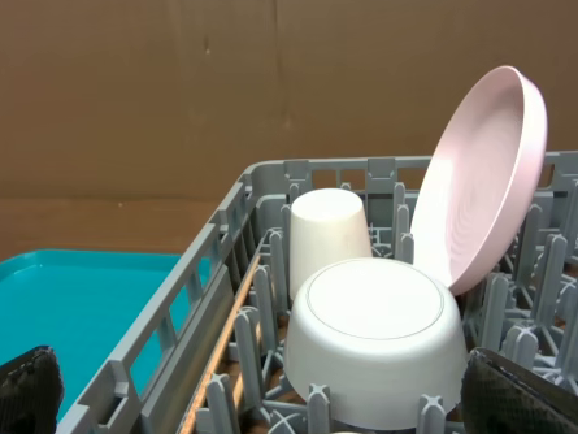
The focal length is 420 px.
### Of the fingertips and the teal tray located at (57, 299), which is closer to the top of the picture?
the teal tray located at (57, 299)

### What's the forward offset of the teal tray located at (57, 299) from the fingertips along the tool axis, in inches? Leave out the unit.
12.2

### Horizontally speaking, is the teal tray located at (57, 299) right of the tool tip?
no

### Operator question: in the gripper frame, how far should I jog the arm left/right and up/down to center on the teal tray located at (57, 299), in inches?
left 8.9, then down 8.1

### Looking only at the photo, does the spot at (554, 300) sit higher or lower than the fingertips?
higher

